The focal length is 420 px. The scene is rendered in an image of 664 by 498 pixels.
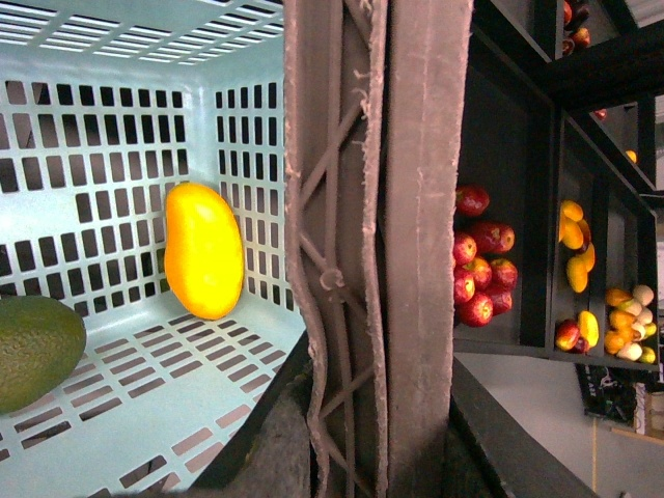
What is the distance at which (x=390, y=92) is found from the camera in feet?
0.221

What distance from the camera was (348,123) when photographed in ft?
0.229

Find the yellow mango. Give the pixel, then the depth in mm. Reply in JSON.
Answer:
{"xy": [204, 250], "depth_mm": 312}

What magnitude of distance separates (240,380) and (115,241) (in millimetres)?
142

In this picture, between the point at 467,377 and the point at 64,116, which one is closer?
the point at 467,377

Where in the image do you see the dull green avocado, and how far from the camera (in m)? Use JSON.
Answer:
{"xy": [31, 354], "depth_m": 0.229}

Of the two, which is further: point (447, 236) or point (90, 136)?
point (90, 136)

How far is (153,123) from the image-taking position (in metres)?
0.315

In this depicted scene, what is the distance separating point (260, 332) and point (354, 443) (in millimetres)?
260

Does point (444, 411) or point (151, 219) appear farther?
point (151, 219)

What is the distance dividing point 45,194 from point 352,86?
0.918 ft

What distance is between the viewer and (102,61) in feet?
0.901

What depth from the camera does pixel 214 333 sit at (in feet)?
1.061

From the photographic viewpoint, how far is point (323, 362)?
7.3 cm

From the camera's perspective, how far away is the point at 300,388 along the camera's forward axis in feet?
0.246

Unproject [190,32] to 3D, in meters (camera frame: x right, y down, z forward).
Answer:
(-0.081, -0.128, 0.236)

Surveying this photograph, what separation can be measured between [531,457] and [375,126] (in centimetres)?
5.7

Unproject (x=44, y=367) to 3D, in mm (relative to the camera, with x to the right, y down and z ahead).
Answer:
(-166, 65, 236)

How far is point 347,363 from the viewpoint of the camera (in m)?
0.073
